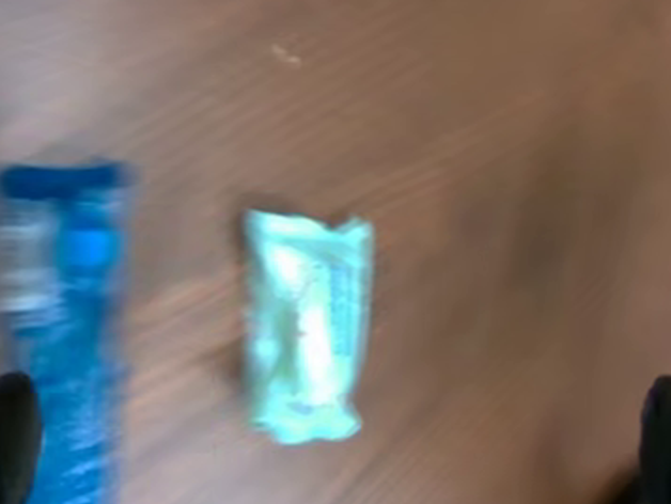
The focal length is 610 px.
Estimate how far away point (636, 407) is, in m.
0.550
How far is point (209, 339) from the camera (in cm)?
34.6
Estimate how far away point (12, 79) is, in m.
0.291
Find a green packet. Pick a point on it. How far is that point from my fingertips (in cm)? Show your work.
Where the fingertips would meet: at (326, 408), depth ~ 9.5 cm
Green packet: at (307, 256), depth ~ 36.4 cm
Ahead = object depth - fingertip depth = 36.4 - 9.5 = 26.9 cm
Right of the fingertips ~ -1.4 cm
Down from the fingertips ~ 0.5 cm
Total distance = sqrt(ahead**2 + right**2 + down**2) = sqrt(26.9**2 + (-1.4)**2 + 0.5**2) = 26.9 cm
